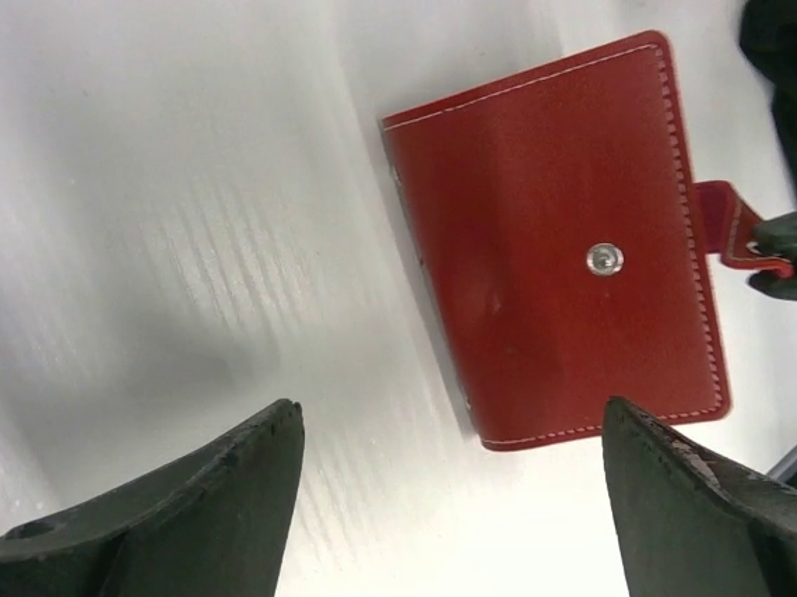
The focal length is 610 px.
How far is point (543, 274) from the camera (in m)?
0.17
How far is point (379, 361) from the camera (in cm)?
17.8
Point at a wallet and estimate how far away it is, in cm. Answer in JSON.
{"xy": [569, 229], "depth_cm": 15.9}
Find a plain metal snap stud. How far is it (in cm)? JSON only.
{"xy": [603, 257], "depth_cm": 16.0}
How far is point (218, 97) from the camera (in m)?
0.14
